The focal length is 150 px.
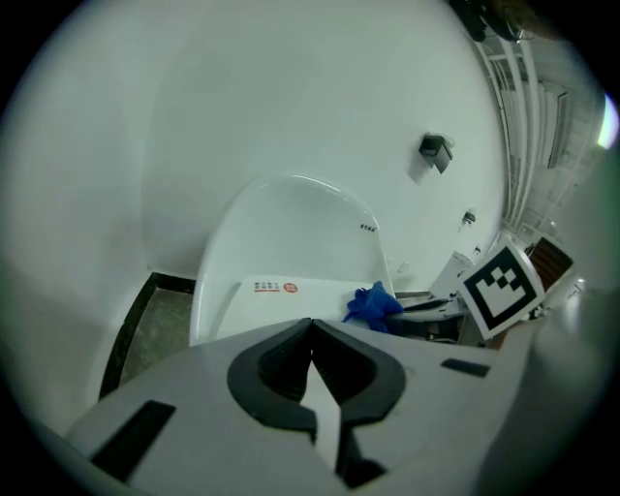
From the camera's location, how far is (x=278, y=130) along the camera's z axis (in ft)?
1.267

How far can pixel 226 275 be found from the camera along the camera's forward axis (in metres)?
0.180

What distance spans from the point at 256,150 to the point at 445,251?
178.2 centimetres

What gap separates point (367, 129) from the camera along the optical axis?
454mm

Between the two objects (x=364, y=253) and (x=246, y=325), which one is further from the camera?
(x=364, y=253)

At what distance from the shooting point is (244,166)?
41.3 cm

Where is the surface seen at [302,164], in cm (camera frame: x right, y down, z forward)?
(-2.3, -28.9, 46.6)

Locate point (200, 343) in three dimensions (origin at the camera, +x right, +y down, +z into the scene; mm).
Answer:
(-117, 103, 119)

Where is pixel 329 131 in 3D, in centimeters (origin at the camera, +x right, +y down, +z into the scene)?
(7.1, -40.6, 42.9)

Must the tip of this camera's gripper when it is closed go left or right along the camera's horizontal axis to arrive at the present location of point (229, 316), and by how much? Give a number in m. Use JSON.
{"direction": "left", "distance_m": 0.103}

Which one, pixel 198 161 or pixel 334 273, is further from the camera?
pixel 198 161

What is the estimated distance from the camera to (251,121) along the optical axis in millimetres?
348

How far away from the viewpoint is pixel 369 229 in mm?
343

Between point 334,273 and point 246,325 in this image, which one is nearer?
point 246,325

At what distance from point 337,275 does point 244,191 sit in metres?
0.245

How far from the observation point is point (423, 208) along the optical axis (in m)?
0.766

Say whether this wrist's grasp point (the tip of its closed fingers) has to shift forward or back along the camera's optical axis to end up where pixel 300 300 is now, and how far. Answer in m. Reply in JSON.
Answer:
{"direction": "forward", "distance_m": 0.093}

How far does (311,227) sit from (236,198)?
0.137m

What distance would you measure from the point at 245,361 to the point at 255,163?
1.675ft

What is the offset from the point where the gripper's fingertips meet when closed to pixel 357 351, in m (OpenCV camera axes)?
(0.016, -0.003, -0.049)

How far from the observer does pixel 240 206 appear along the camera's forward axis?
0.191 m

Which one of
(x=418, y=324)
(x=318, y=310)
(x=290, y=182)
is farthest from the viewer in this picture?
(x=290, y=182)

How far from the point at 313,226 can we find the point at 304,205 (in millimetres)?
42

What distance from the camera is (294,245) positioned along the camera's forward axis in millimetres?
259

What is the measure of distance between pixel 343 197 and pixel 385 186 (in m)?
0.457

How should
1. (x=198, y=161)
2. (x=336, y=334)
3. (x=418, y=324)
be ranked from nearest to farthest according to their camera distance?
1. (x=336, y=334)
2. (x=418, y=324)
3. (x=198, y=161)

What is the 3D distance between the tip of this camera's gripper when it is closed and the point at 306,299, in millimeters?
103
